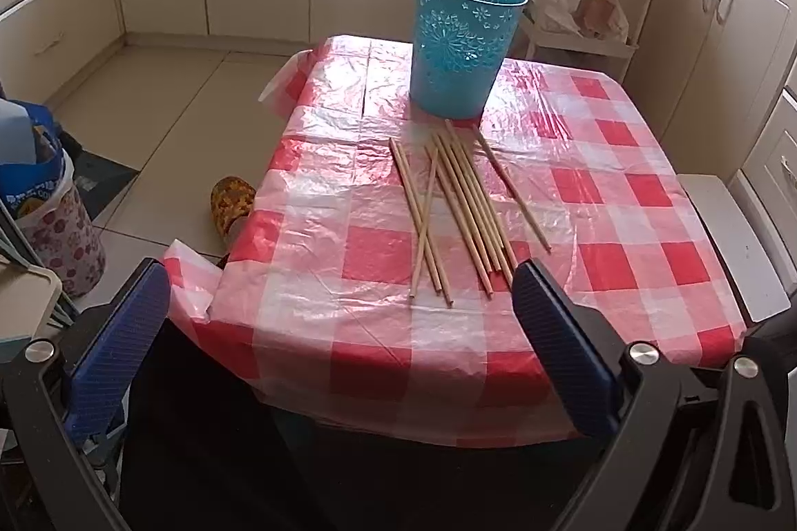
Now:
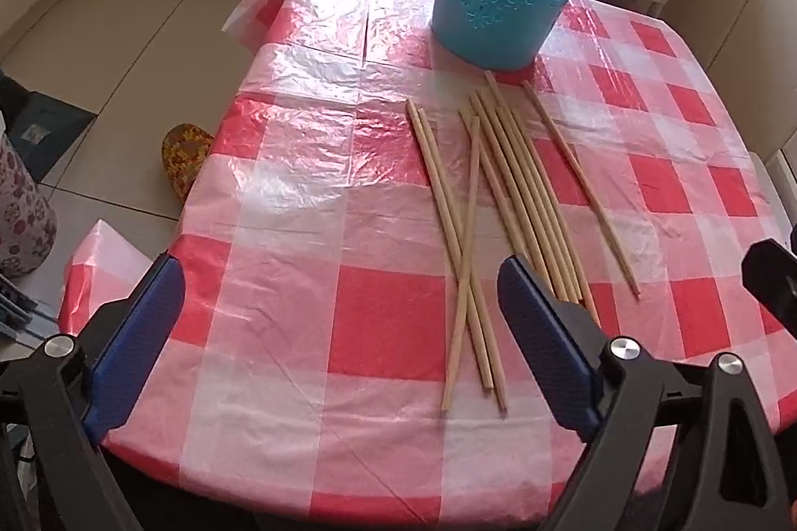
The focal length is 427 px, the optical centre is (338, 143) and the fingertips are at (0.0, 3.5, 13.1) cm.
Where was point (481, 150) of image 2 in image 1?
[437, 168]
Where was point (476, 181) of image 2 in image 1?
[433, 184]
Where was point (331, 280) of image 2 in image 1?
[343, 232]
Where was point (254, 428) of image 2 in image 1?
[299, 306]
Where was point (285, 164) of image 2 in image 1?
[314, 174]
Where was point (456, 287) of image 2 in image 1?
[418, 237]
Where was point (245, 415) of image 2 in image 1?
[294, 299]
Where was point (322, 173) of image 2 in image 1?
[336, 178]
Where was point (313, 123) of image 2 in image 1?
[330, 152]
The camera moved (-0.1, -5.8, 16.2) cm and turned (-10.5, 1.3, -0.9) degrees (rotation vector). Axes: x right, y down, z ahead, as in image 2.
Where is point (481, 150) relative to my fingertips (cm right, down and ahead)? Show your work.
Match in image 1: (437, 168)
Lens distortion: small
With the camera's turn undone = (437, 168) rotated by (10.5, -1.3, 0.9) degrees = (428, 91)
Parallax in y = 91 - 150 = -59 px
Pixels from centre = 91 - 143 = -52 px
Depth = (focal length * move down - pixels from centre * move ahead) / parallax = (427 * (-5.8) - (-52) * 16.2) / (-59) = (-2476.6 - (-842.4)) / (-59) = -1634.2 / (-59) = 27.7 cm
Right of the camera: about 9.7 cm
Down from the camera: about 0.5 cm
Offset = (right, down, depth) - fingertips = (9.7, 0.5, 27.7) - (0.0, 3.5, 13.1) = (9.7, -3.0, 14.6) cm
Between the fingers? no
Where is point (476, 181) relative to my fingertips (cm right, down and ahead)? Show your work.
Match in image 1: (433, 184)
Lens distortion: small
With the camera's turn undone = (433, 184) rotated by (10.5, -1.3, 0.9) degrees = (423, 107)
Parallax in y = 107 - 181 = -74 px
Pixels from centre = 107 - 143 = -36 px
Depth = (focal length * move down - pixels from centre * move ahead) / parallax = (427 * (-5.8) - (-36) * 16.2) / (-74) = (-2476.6 - (-583.2)) / (-74) = -1893.4 / (-74) = 25.6 cm
Right of the camera: about 8.7 cm
Down from the camera: about 2.4 cm
Offset = (right, down, depth) - fingertips = (8.7, 2.4, 25.6) - (0.0, 3.5, 13.1) = (8.7, -1.1, 12.5) cm
Between the fingers? no
